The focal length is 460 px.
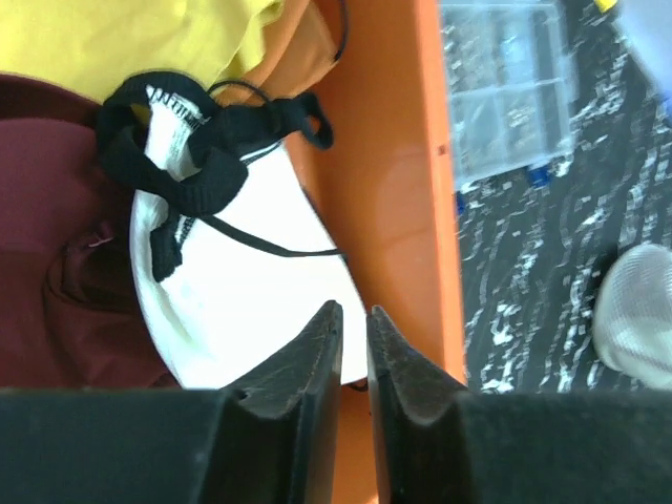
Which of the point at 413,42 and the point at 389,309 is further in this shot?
the point at 389,309

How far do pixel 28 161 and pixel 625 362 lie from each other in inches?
22.83

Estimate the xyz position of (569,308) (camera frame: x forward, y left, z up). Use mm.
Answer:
(491, -261, -63)

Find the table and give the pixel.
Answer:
[553,263]

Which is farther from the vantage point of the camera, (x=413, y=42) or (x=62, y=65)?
(x=413, y=42)

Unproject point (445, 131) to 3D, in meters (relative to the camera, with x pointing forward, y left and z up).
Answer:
(0.242, -0.059, 0.065)

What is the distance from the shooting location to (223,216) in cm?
21.2

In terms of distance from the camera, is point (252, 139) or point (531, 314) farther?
point (531, 314)

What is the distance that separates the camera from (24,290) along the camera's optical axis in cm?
17.7

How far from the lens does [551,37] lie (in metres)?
0.397

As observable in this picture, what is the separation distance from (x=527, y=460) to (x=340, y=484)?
0.787ft

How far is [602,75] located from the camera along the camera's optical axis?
19.63 inches

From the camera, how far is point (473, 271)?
0.412 metres

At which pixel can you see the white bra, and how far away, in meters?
[237,295], 0.216 meters

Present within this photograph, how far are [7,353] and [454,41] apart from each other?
13.43 inches

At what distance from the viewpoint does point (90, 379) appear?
0.655 ft

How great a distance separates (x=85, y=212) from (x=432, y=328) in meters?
0.181

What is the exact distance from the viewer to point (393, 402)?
7.0 centimetres

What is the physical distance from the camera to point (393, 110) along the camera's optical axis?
0.252 metres
